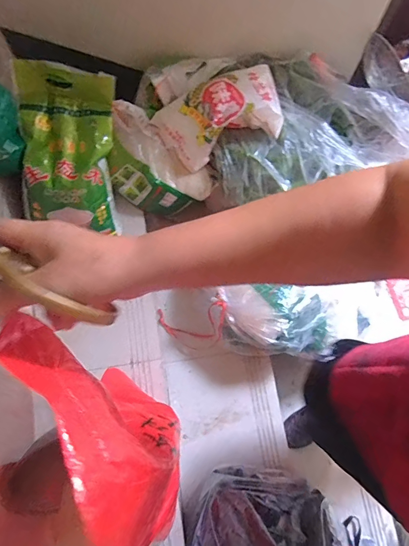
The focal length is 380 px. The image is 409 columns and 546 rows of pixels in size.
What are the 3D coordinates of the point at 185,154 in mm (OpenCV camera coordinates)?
(-46, -282, 914)

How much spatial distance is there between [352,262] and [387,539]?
115.2 centimetres

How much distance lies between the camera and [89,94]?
809mm

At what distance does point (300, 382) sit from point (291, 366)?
57mm

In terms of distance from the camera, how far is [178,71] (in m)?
0.907

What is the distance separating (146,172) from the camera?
0.920 metres

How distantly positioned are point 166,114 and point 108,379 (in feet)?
2.062

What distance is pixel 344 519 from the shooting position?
3.678 ft

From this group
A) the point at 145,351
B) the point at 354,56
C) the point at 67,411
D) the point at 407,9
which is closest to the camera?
the point at 67,411

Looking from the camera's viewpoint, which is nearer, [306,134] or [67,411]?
[67,411]

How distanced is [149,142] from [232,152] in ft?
0.701

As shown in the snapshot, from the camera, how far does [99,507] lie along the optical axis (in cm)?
24.8

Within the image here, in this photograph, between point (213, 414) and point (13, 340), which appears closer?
point (13, 340)

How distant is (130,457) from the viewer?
1.077 feet

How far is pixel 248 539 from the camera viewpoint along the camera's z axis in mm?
751

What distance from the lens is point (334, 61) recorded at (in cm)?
103.2

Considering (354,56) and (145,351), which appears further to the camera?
(354,56)

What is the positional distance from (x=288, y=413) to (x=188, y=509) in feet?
1.286

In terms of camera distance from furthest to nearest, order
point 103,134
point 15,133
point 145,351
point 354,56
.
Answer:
point 354,56 → point 145,351 → point 103,134 → point 15,133

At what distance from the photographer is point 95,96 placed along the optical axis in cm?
81.6

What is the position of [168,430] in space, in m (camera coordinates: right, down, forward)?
(-0.051, 0.220, 0.537)

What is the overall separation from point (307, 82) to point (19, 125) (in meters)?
0.683

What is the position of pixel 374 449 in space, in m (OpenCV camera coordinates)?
(0.270, 0.279, 0.607)
